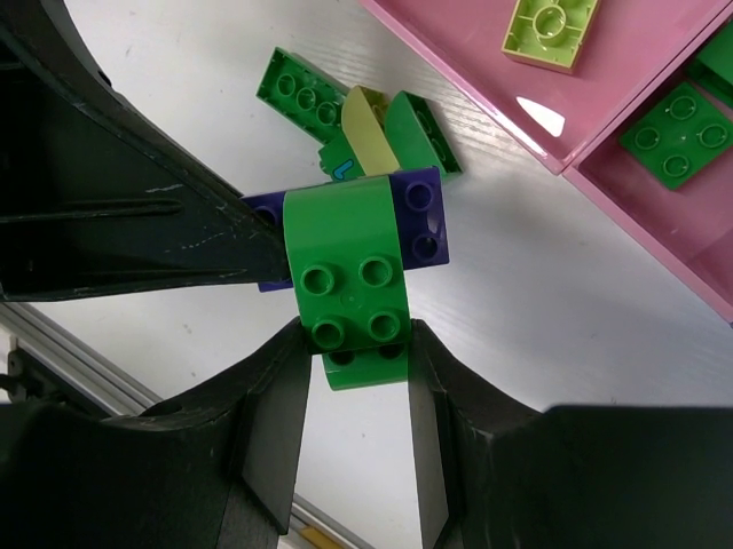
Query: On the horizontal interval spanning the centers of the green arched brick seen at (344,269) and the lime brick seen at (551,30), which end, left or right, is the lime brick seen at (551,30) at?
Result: Right.
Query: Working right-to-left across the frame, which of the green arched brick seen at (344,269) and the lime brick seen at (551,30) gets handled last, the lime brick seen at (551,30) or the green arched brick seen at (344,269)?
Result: The green arched brick.
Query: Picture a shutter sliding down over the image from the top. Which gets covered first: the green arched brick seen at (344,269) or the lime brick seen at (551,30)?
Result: The lime brick.
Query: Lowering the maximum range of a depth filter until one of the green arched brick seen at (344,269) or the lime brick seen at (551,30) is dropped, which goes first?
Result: The lime brick.
